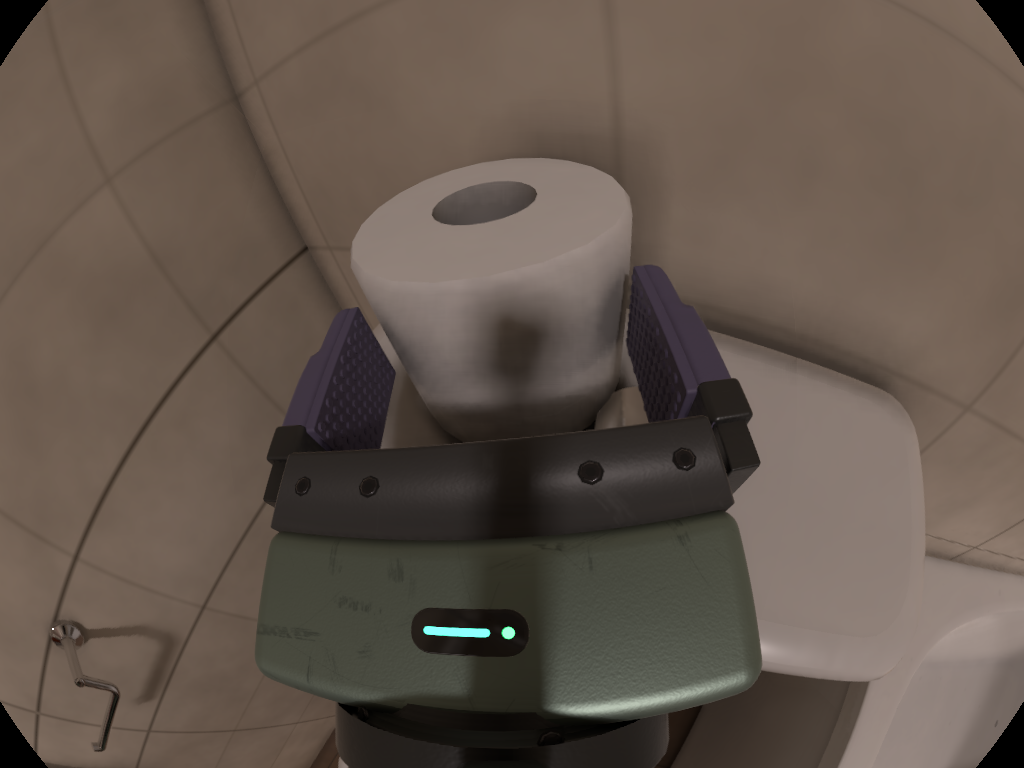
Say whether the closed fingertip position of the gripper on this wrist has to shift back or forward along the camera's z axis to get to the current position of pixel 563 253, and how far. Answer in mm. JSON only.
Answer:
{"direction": "back", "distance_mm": 37}

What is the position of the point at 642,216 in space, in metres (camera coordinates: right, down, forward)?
(0.072, -0.092, 0.177)

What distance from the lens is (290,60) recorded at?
161 mm

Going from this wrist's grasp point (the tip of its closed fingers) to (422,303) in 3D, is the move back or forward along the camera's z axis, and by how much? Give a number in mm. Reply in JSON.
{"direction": "back", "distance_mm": 32}

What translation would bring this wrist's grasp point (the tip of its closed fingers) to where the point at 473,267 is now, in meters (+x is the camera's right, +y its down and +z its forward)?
(-0.006, -0.010, -0.035)

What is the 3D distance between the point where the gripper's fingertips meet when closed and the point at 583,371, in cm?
3.6

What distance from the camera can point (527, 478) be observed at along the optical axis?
2.51 inches

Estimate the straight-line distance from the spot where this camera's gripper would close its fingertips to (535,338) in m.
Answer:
0.025

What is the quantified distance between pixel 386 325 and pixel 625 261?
0.085 m

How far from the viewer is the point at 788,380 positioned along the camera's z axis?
16.2 centimetres

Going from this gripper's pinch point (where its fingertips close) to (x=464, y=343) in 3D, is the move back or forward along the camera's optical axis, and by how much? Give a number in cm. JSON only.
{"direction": "back", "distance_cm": 2.1}

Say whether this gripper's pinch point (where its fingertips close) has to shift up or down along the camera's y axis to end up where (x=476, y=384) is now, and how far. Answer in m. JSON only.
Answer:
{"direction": "down", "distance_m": 0.022}

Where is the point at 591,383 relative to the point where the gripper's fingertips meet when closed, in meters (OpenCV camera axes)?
(0.036, 0.022, 0.011)

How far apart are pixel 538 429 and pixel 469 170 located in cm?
12.3

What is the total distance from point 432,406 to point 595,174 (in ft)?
0.396

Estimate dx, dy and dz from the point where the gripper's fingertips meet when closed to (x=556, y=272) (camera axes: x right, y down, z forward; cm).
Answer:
(1.7, -0.8, -3.7)

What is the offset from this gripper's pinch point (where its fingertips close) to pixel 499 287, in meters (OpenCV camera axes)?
(0.002, -0.003, -0.038)

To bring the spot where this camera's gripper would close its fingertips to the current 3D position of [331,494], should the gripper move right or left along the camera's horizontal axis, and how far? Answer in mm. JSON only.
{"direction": "left", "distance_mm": 33}

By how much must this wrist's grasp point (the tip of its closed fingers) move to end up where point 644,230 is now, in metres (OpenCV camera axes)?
(0.079, -0.065, 0.053)

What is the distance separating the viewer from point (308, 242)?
1.141 ft
